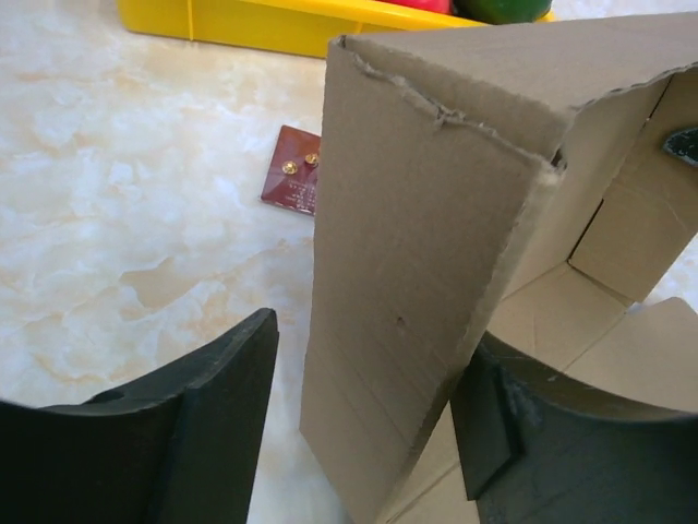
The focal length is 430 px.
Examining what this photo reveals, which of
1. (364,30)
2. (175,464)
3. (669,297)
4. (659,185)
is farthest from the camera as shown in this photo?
(669,297)

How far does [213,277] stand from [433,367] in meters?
0.19

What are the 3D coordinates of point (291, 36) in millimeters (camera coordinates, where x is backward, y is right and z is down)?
(-331, -49, -177)

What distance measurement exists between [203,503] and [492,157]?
0.273 ft

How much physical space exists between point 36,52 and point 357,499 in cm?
34.2

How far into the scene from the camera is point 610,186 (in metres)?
0.29

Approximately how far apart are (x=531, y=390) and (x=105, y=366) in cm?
22.4

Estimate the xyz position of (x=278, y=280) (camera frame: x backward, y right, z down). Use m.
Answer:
(-0.273, -0.048, 0.011)

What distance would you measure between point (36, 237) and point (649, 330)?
411mm

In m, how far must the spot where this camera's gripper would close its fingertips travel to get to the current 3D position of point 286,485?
0.13

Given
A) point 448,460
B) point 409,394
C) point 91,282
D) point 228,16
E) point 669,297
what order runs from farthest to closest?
point 669,297
point 228,16
point 91,282
point 448,460
point 409,394

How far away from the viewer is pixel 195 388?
78mm

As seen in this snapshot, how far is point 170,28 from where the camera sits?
0.31 m

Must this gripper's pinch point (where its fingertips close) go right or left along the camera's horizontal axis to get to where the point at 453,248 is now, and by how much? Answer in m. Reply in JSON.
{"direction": "right", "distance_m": 0.019}

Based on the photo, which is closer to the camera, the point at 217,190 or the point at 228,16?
the point at 217,190

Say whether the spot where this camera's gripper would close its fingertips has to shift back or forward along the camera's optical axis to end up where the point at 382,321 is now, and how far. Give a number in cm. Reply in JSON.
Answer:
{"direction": "back", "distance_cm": 3.0}

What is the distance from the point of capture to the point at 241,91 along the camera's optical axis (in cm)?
32.4

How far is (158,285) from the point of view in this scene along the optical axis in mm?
250

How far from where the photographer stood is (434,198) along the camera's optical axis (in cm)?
8.7

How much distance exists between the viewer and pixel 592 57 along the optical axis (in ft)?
0.33

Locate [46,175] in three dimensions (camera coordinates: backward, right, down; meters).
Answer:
(-0.256, -0.187, -0.053)

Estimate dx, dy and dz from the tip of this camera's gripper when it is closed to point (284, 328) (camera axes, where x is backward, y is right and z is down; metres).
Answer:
(-0.112, -0.044, 0.021)

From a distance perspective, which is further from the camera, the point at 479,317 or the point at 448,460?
the point at 448,460

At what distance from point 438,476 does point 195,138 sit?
260 mm

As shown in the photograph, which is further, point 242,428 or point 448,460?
point 448,460

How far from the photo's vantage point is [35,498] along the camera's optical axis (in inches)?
1.72

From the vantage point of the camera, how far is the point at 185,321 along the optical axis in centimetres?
24.6
